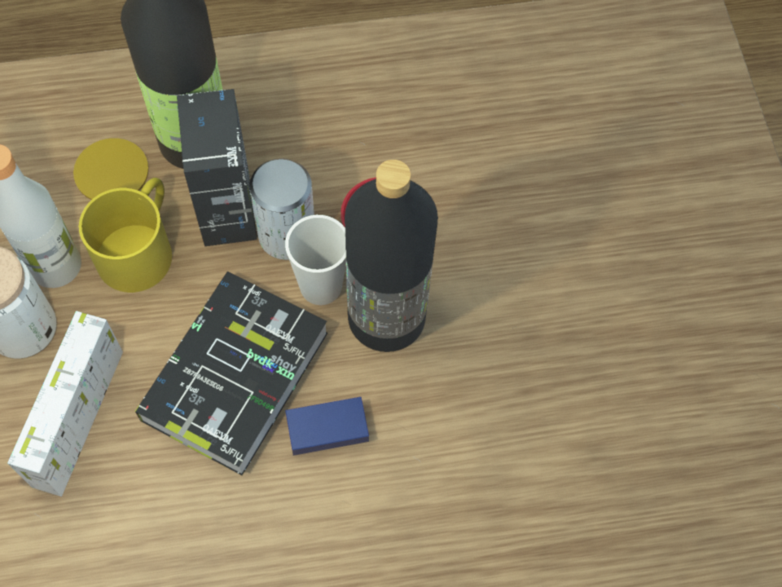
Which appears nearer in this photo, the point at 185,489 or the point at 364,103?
the point at 185,489

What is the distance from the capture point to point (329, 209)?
1.333 meters

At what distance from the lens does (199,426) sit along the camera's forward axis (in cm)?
118.3

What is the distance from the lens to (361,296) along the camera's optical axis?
1148 mm

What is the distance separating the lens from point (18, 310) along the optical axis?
115.2 centimetres

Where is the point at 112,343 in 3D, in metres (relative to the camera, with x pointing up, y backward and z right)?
(-0.053, -1.210, -0.297)

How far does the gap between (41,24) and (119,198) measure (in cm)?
149.8

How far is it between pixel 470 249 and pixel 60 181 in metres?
0.490

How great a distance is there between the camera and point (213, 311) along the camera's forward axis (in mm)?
1238

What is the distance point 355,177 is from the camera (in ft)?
4.435

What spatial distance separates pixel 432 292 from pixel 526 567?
0.322 metres

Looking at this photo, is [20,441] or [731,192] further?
[731,192]

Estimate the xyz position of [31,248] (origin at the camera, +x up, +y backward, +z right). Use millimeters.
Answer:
(48, -1193, -378)

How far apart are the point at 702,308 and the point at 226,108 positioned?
1.890 ft

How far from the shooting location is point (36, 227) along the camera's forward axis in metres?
1.162

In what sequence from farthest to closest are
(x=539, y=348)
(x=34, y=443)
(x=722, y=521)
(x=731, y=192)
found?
(x=731, y=192)
(x=539, y=348)
(x=722, y=521)
(x=34, y=443)

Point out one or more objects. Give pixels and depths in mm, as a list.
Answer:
- bottle (389, 258): 1048 mm
- cup (318, 253): 1268 mm

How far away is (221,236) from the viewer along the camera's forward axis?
1.293 meters
